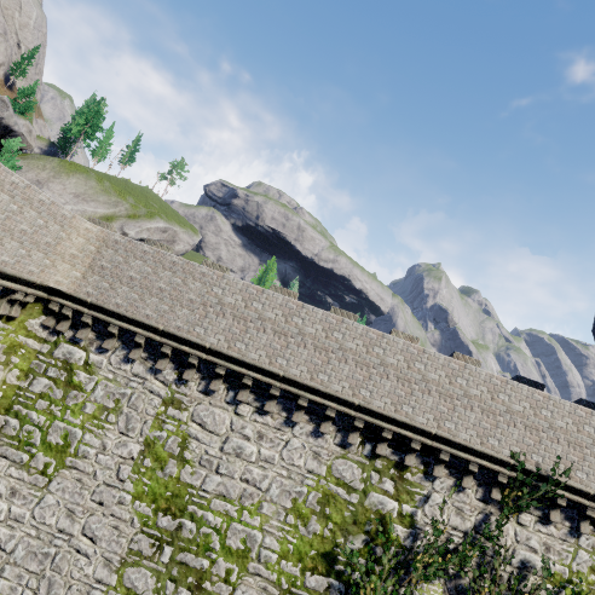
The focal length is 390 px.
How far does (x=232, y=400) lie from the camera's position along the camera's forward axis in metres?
13.7

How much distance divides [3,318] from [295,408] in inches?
391

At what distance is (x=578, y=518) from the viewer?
12698 millimetres

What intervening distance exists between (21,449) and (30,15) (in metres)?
94.1

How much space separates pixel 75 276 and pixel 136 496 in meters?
7.62

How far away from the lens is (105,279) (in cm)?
1412

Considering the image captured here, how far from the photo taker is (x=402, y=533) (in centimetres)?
1284

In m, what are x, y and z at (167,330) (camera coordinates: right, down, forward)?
(-4.39, 1.07, 13.69)

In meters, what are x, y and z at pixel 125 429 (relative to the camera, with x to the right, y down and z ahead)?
(-5.68, 4.34, 13.69)

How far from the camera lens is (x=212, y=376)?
548 inches

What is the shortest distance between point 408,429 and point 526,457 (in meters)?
3.96

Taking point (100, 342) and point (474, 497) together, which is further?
point (100, 342)

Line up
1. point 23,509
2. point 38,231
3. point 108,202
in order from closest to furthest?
point 38,231
point 23,509
point 108,202

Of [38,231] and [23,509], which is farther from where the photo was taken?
[23,509]

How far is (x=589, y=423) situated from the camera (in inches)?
503

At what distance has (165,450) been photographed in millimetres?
13525

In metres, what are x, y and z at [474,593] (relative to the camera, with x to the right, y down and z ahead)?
(5.61, 9.23, 12.49)

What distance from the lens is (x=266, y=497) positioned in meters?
13.2

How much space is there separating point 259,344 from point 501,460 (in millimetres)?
8847

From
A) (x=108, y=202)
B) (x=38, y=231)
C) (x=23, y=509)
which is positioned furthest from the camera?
(x=108, y=202)

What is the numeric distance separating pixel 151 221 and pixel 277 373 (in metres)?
46.7

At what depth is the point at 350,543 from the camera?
12.9 meters
